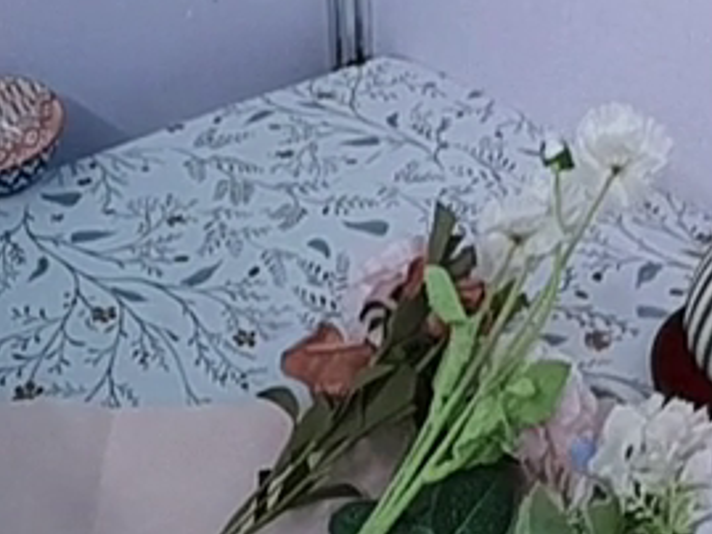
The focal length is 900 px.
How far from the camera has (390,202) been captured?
62.2 centimetres

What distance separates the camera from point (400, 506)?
1.171 feet

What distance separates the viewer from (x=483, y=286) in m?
0.426

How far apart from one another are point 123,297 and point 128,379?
77mm

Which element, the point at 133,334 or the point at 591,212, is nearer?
the point at 591,212

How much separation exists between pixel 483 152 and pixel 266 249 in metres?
0.203

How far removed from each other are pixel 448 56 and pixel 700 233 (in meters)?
0.288

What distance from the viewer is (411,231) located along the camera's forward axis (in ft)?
1.953

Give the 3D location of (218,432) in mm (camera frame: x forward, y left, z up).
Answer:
(443, 69, -83)

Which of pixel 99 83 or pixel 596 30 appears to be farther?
pixel 99 83

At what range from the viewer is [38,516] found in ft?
1.301

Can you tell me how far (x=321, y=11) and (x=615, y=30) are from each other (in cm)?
31.8

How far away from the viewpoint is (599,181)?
47.7cm

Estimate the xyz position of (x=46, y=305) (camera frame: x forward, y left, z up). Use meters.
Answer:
(0.532, 0.190, -0.023)

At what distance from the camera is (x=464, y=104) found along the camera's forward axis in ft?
2.451

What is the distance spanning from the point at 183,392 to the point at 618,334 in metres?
0.248

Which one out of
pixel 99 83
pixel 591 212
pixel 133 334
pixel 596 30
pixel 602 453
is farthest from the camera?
pixel 99 83

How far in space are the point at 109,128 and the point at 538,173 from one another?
432 mm

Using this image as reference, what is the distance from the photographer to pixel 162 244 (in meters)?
0.585

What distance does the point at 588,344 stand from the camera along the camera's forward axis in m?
0.501

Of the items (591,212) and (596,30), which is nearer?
(591,212)

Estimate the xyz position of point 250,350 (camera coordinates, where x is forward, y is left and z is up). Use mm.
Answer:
(498, 59, -46)

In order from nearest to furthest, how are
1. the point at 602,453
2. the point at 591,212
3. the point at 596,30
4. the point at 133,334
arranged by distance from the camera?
the point at 602,453 < the point at 591,212 < the point at 133,334 < the point at 596,30
